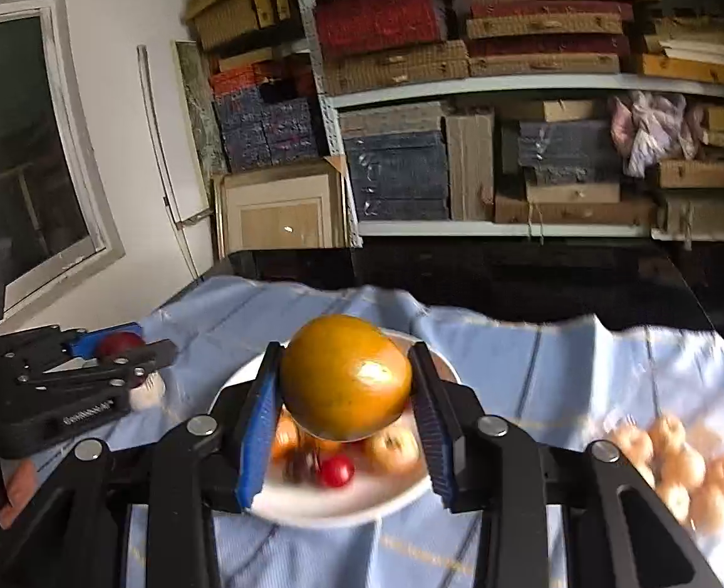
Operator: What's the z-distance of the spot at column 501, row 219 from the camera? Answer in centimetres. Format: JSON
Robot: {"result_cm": 131.7}
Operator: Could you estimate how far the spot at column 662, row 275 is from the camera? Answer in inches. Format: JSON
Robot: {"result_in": 19.4}
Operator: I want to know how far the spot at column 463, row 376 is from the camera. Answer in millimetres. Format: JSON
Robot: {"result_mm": 418}
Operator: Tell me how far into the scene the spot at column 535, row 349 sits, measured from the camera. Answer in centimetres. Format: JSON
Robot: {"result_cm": 42.8}
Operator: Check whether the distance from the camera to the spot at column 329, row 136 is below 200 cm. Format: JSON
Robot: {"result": true}
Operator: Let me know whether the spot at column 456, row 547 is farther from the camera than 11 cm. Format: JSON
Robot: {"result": true}
